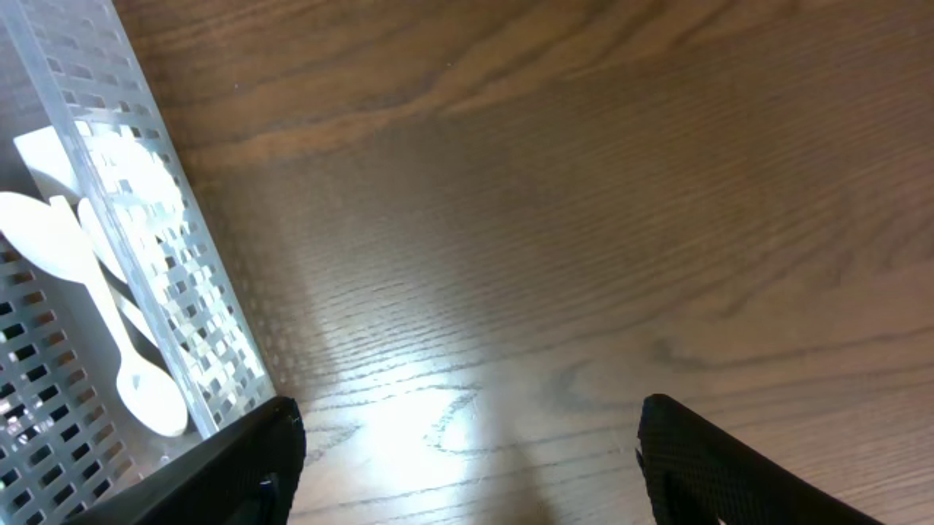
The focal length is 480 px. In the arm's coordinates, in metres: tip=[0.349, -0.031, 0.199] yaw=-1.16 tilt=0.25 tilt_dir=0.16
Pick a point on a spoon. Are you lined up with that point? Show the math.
Spoon: at (40, 228)
Spot straight below the gripper: (443, 252)
Offset right in the picture ≈ -0.232 m
Offset up in the picture ≈ 0.019 m
Picture right, in the arm's axes = (cos(yaw), sin(yaw)) = (cos(-1.16), sin(-1.16)) = (0.399, -0.917)
Picture up, in the arm's axes = (-sin(yaw), cos(yaw)) = (0.917, 0.399)
Move = offset right × picture right + offset up × picture up = -0.232 × (0.399, -0.917) + 0.019 × (0.917, 0.399) = (-0.075, 0.220) m
Target = tip + move = (0.349, -0.031) + (-0.075, 0.220) = (0.274, 0.189) m
Distance to move = √((-0.075)² + 0.220²) = 0.232 m
Lined up (within 0.02 m)? 0.232 ≥ 0.02, so no
